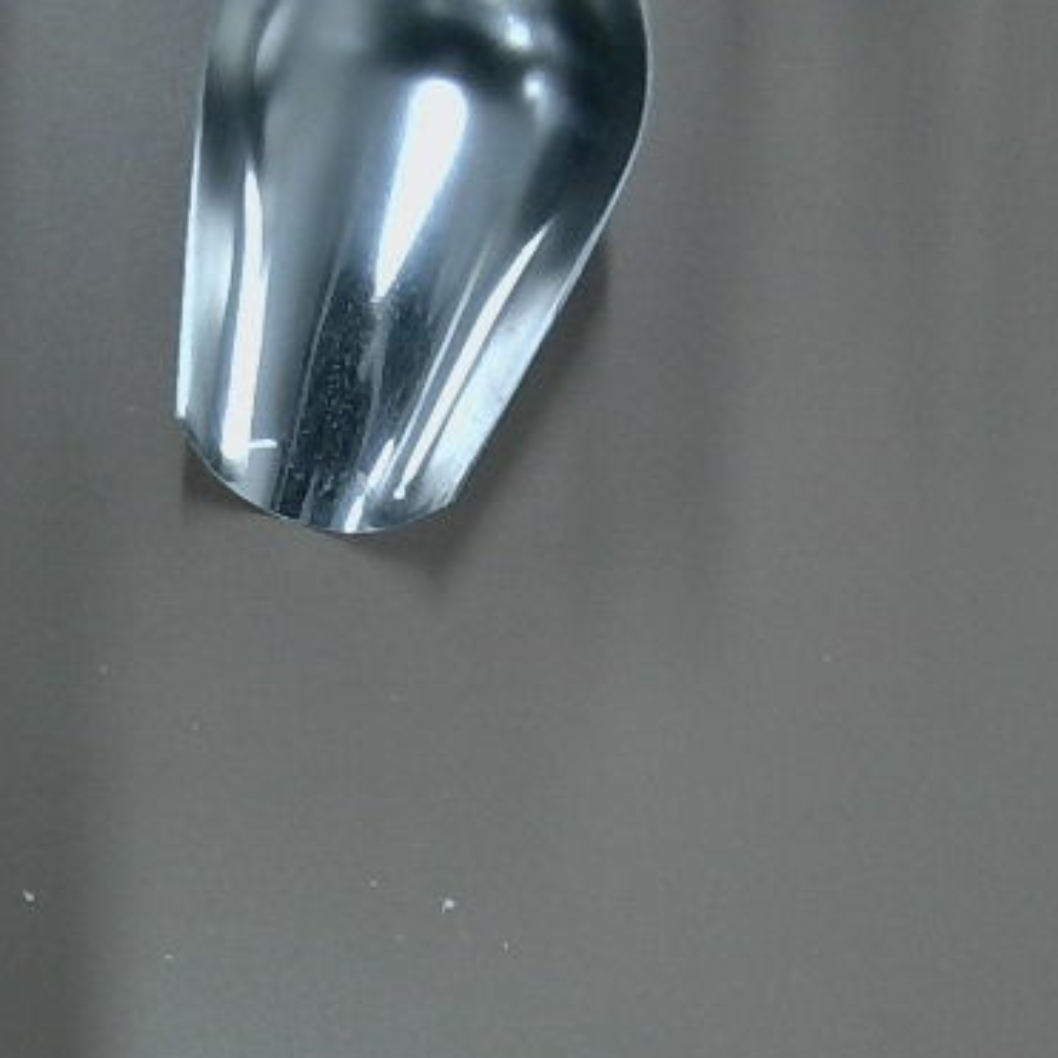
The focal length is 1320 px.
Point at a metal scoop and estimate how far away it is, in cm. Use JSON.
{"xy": [412, 163], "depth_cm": 30.1}
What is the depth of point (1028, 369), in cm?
33.5
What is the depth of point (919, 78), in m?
0.333
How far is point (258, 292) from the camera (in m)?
0.303
